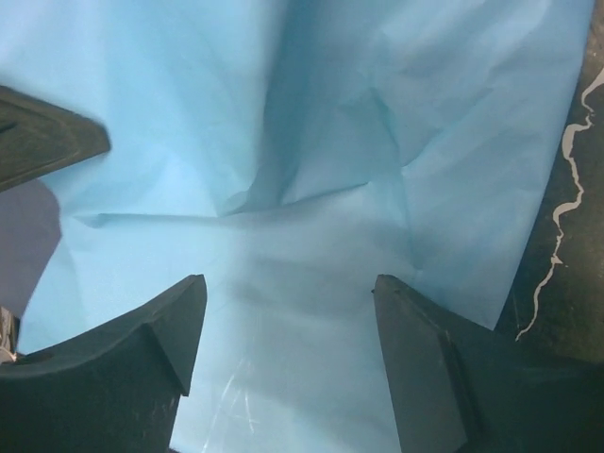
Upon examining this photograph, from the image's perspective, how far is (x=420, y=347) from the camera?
97mm

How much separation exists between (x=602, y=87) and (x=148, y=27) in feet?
0.501

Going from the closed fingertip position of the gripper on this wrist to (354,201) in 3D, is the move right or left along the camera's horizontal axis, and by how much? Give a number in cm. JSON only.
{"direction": "right", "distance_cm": 3.0}

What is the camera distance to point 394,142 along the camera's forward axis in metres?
0.146

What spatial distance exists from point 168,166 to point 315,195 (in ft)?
0.225

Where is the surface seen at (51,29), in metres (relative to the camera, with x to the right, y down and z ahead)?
(-0.101, -0.079, 0.162)

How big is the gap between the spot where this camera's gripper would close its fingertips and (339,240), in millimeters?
31

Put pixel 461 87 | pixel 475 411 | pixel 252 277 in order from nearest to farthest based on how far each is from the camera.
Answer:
pixel 475 411 < pixel 461 87 < pixel 252 277

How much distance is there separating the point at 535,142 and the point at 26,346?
0.322m

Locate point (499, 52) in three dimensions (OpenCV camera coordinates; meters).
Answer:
(0.060, -0.053, 0.125)

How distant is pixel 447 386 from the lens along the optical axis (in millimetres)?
80

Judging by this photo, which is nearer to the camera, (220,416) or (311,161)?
(311,161)

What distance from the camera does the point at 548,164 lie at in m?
0.128

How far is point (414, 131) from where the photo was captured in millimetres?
141

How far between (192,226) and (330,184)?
7.2cm

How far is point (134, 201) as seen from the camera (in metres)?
0.190

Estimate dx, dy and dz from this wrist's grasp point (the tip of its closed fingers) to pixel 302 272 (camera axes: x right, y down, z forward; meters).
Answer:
(0.010, 0.000, 0.022)

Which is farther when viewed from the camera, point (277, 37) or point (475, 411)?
point (277, 37)

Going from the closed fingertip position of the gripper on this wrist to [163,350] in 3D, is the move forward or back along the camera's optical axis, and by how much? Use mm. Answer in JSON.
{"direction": "back", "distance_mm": 49}

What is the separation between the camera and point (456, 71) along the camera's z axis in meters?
0.131

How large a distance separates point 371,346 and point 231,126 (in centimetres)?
10.4

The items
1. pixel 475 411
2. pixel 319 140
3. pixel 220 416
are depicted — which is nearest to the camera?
pixel 475 411

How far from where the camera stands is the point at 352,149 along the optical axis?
0.152 meters

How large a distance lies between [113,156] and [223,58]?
7.4 centimetres

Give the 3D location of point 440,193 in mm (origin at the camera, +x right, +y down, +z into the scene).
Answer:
(48, -11, 142)

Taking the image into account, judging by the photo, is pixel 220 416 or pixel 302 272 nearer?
pixel 302 272

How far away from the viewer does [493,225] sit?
0.138 m
